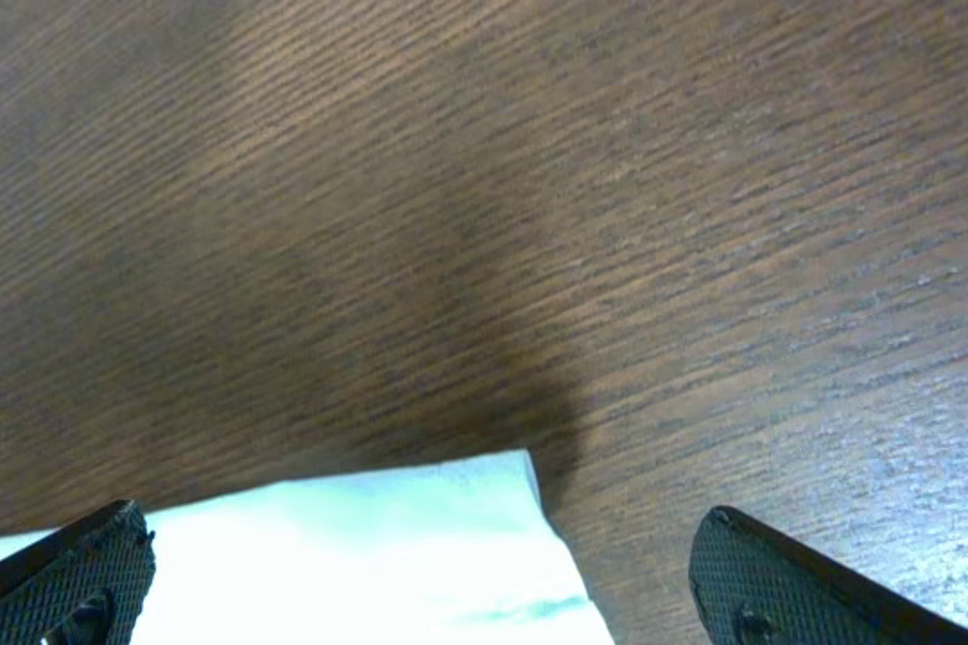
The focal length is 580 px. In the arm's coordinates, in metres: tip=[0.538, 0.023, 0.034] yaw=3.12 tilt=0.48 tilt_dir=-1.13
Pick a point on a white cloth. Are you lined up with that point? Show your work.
White cloth: pixel (404, 554)
Going straight down, the gripper lands at: (460, 471)
Gap right in the image ≈ -0.014 m
Gap up in the image ≈ -0.021 m
Image right, in the arm's axes = (cos(yaw), sin(yaw)) = (cos(3.12), sin(3.12)) = (-1.000, 0.022)
Image up, in the arm's axes = (-sin(yaw), cos(yaw)) = (-0.022, -1.000)
Move = gap right × image right + gap up × image up = -0.014 × (-1.000, 0.022) + (-0.021) × (-0.022, -1.000) = (0.014, 0.021) m
Target = tip + move = (0.538, 0.023) + (0.014, 0.021) = (0.552, 0.044) m
Distance to move = √(0.014² + 0.021²) = 0.025 m
Lined up (within 0.02 m)? 0.025 ≥ 0.02, so no
